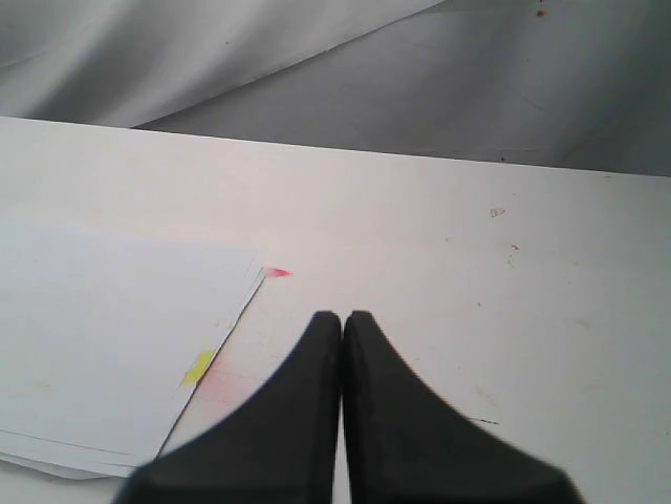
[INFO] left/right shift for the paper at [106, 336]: 168 mm left
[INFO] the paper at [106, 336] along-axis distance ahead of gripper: 235 mm
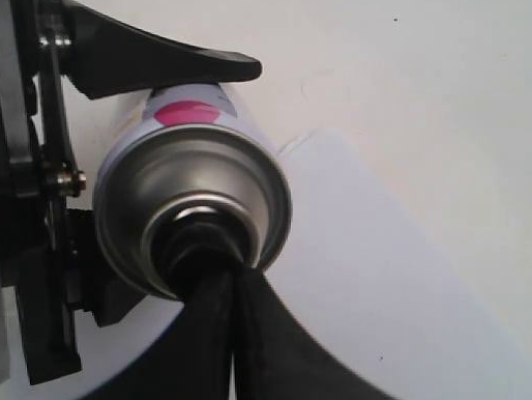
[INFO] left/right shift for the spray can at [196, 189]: 10 mm left
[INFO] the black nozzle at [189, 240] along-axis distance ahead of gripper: 21 mm
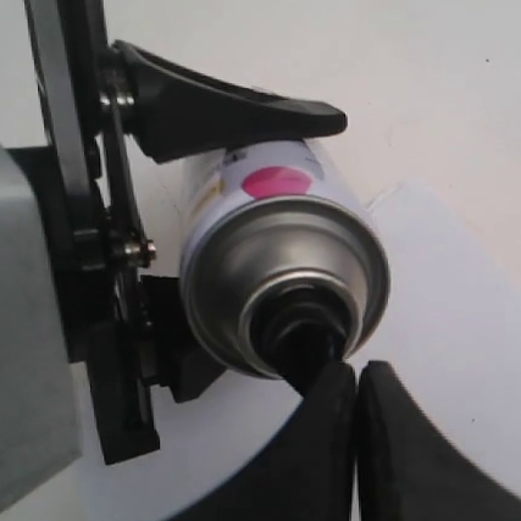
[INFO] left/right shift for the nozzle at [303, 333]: 12 mm left
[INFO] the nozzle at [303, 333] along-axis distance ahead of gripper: 27 mm
